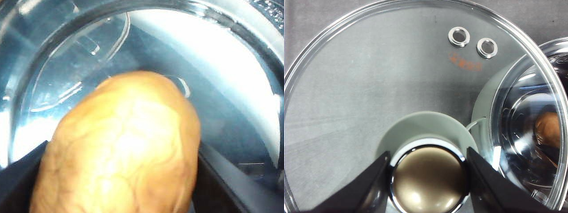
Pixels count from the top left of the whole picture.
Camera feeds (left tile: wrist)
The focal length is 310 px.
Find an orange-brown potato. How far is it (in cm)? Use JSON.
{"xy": [121, 163], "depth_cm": 7.6}
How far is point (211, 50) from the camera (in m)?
0.145
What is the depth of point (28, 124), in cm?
15.5
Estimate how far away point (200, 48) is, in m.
0.145
